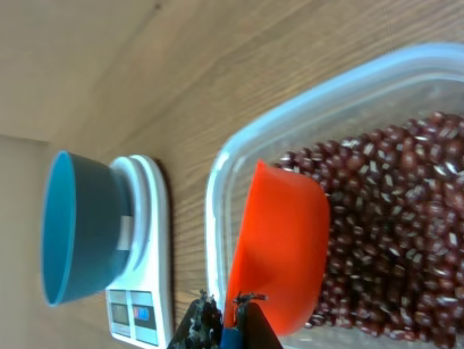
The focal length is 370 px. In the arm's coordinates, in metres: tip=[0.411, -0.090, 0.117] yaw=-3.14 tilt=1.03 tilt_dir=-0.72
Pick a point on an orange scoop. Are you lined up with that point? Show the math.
Orange scoop: pixel (278, 265)
Where the gripper would land, going straight down: (414, 294)
Gap right in the image: about -0.009 m
Gap up in the image: about 0.013 m
Image right, in the arm's axes = (cos(yaw), sin(yaw)) = (cos(-3.14), sin(-3.14)) = (-1.000, -0.002)
Image up, in the arm's axes = (-sin(yaw), cos(yaw)) = (0.002, -1.000)
Move = gap right * image right + gap up * image up = -0.009 * (-1.000, -0.002) + 0.013 * (0.002, -1.000) = (0.009, -0.013) m
New position = tip + move = (0.411, -0.090) + (0.009, -0.013) = (0.420, -0.103) m
Length of the move = sqrt(0.009^2 + (-0.013)^2) = 0.016 m
Lined up (within 0.02 m)? 0.016 < 0.02, so yes
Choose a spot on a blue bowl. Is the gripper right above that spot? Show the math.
Blue bowl: pixel (86, 207)
Where the gripper would land, going straight down: (414, 294)
Gap right in the image: about -0.279 m
Gap up in the image: about 0.055 m
Image right, in the arm's axes = (cos(yaw), sin(yaw)) = (cos(-3.14), sin(-3.14)) = (-1.000, -0.002)
Image up, in the arm's axes = (-sin(yaw), cos(yaw)) = (0.002, -1.000)
Move = gap right * image right + gap up * image up = -0.279 * (-1.000, -0.002) + 0.055 * (0.002, -1.000) = (0.279, -0.054) m
New position = tip + move = (0.411, -0.090) + (0.279, -0.054) = (0.690, -0.144) m
Length of the move = sqrt(0.279^2 + (-0.054)^2) = 0.284 m
Lined up (within 0.02 m)? 0.284 >= 0.02, so no
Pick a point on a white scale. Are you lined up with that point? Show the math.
White scale: pixel (140, 290)
Where the gripper would land, going straight down: (414, 294)
Gap right in the image: about -0.314 m
Gap up in the image: about -0.027 m
Image right, in the arm's axes = (cos(yaw), sin(yaw)) = (cos(-3.14), sin(-3.14)) = (-1.000, -0.002)
Image up, in the arm's axes = (-sin(yaw), cos(yaw)) = (0.002, -1.000)
Move = gap right * image right + gap up * image up = -0.314 * (-1.000, -0.002) + (-0.027) * (0.002, -1.000) = (0.314, 0.028) m
New position = tip + move = (0.411, -0.090) + (0.314, 0.028) = (0.725, -0.062) m
Length of the move = sqrt(0.314^2 + 0.028^2) = 0.315 m
Lined up (within 0.02 m)? 0.315 >= 0.02, so no
